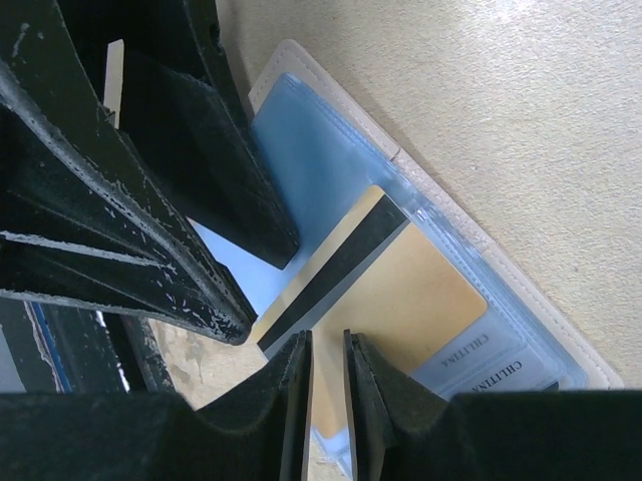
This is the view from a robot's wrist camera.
Q: How far is the gold credit card at pixel (404, 291) from me, looking through this camera?
A: 14 cm
Q: For this image, is pixel (492, 349) less than 7 cm away from the camera?
A: no
Q: what is distance of pixel (494, 260) to the camera
A: 14 cm
Q: What distance is pixel (299, 119) from the camera at?
A: 15 cm
Q: Is pixel (222, 339) less than 6 cm from the camera?
A: no
Q: Is the separation between pixel (396, 119) and the camera under 30 cm?
A: yes
Q: Depth reading at pixel (253, 137)?
A: 15 cm
